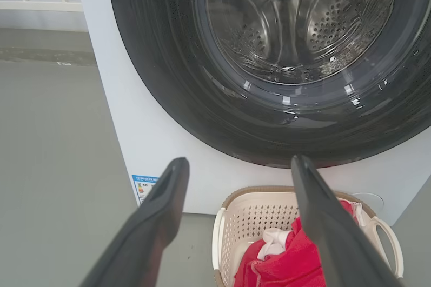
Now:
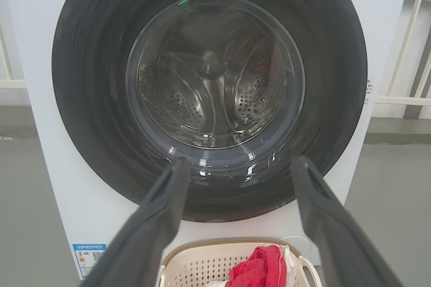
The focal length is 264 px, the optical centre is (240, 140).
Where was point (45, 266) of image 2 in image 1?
[107, 191]
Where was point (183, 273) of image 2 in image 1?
[241, 216]
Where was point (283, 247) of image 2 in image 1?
[355, 205]
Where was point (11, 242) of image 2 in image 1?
[75, 166]
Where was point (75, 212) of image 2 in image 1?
[136, 144]
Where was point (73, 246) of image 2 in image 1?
[132, 177]
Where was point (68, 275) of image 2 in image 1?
[129, 203]
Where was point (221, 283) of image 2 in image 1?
[283, 233]
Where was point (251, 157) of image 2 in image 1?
[335, 99]
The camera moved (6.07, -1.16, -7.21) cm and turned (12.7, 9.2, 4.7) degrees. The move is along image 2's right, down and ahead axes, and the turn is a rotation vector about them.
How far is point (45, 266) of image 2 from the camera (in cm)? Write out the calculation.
Same point in image 1: (107, 191)
Lens distortion: too large to triangulate
Depth by eye ≈ 59.7 cm
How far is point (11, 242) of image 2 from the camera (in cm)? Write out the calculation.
Same point in image 1: (75, 166)
Lens distortion: too large to triangulate
Depth by eye ≈ 63.3 cm
